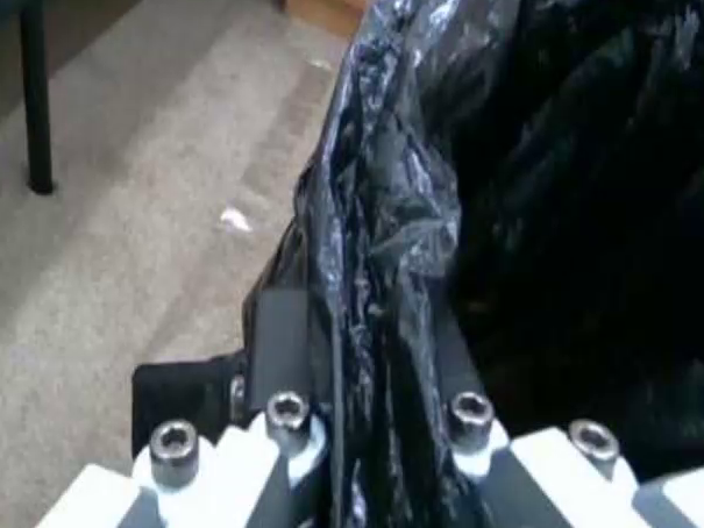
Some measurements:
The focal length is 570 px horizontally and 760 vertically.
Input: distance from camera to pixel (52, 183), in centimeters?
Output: 64.3 centimeters
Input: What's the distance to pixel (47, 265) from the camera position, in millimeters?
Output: 566 millimeters
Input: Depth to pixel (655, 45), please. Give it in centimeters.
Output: 18.1 centimeters
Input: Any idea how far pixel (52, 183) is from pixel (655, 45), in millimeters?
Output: 643 millimeters
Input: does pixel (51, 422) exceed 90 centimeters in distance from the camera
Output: No
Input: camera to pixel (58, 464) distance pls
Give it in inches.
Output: 17.5 inches
